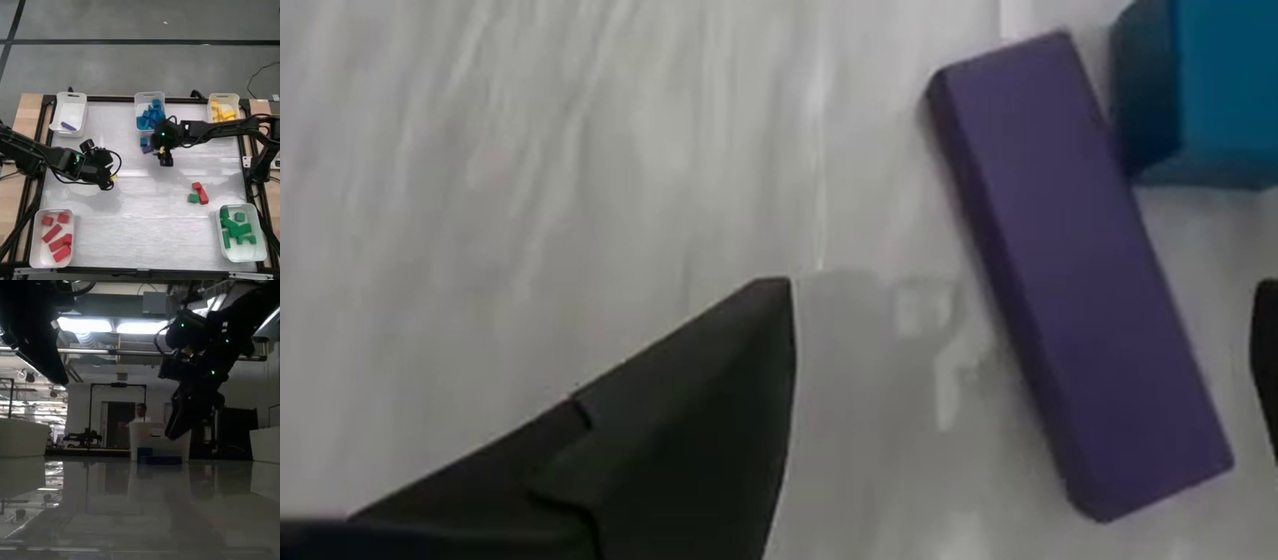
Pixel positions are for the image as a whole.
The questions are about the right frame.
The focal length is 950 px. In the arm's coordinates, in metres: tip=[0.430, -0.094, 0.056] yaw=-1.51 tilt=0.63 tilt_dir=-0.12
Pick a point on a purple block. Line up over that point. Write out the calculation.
Purple block: at (1079, 317)
Going straight down, the gripper lands at: (942, 356)
Error right in the picture ≈ 0.018 m
Error up in the picture ≈ 0.005 m
Picture right, in the arm's axes = (cos(yaw), sin(yaw)) = (cos(-1.51), sin(-1.51)) = (0.061, -0.998)
Picture up, in the arm's axes = (-sin(yaw), cos(yaw)) = (0.998, 0.061)
Move = error right × picture right + error up × picture up = 0.018 × (0.061, -0.998) + 0.005 × (0.998, 0.061) = (0.006, -0.018) m
Target = tip + move = (0.430, -0.094) + (0.006, -0.018) = (0.436, -0.112) m
Distance to move = √(0.006² + (-0.018)²) = 0.019 m
Already lined up (within 0.02 m)? 0.019 < 0.02, so yes
